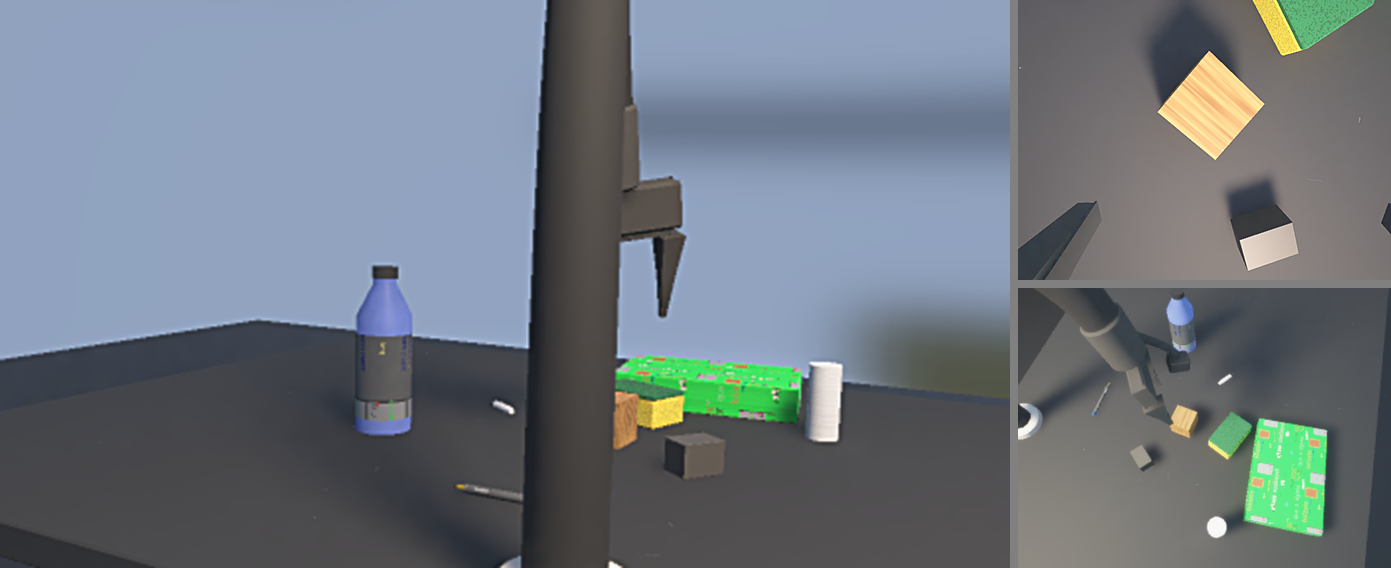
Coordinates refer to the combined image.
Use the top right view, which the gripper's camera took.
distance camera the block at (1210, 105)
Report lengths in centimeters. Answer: That's 15.8 cm.
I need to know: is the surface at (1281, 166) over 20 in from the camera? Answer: No.
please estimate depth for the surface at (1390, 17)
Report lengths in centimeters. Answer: 21.3 cm or so.
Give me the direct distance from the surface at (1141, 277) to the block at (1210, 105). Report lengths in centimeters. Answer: Somewhere around 18.1 cm.
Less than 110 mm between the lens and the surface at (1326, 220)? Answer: No.
